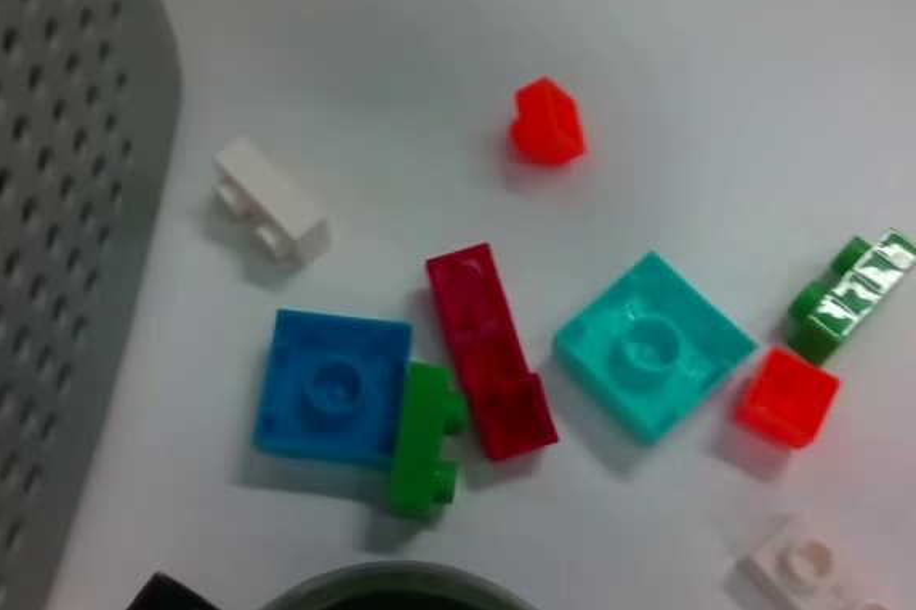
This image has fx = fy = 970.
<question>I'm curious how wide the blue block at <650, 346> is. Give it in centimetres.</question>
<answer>Probably around 3.3 cm.</answer>
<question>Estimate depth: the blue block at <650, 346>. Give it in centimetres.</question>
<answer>Depth: 21.8 cm.</answer>
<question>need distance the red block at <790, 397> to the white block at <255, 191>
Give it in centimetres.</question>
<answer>Estimated: 12.7 cm.</answer>
